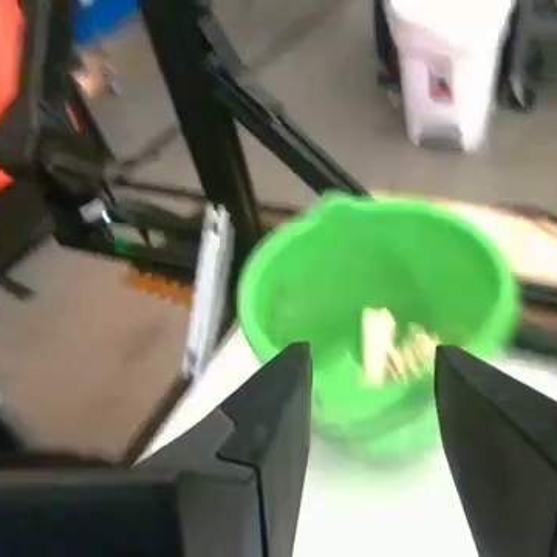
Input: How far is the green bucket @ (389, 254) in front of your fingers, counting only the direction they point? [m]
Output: About 0.244 meters along the axis.
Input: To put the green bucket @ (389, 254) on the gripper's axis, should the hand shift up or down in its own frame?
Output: Move the gripper down.
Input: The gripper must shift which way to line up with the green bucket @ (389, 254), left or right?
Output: My answer: right.
